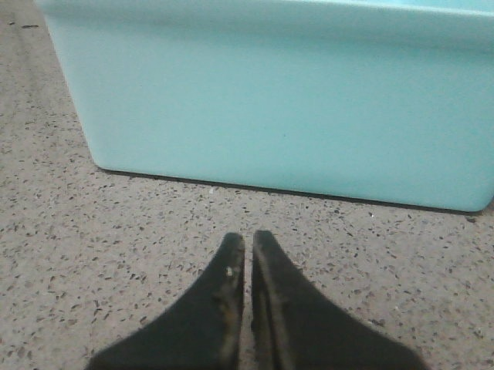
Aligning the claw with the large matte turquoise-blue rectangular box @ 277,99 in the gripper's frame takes 1.5cm to the right and 4.0cm up.
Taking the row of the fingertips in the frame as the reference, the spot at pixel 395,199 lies above it.
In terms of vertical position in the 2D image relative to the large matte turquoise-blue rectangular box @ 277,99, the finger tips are further down.
